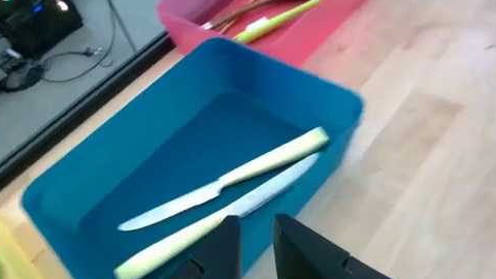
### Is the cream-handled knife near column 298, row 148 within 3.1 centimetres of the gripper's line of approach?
no

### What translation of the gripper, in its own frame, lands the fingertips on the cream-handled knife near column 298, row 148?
6.1 centimetres right, 3.5 centimetres down, 20.6 centimetres forward

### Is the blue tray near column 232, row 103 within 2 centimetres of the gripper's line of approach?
yes

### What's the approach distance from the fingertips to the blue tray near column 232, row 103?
28.9 centimetres

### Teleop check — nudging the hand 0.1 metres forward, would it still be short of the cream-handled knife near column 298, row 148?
yes

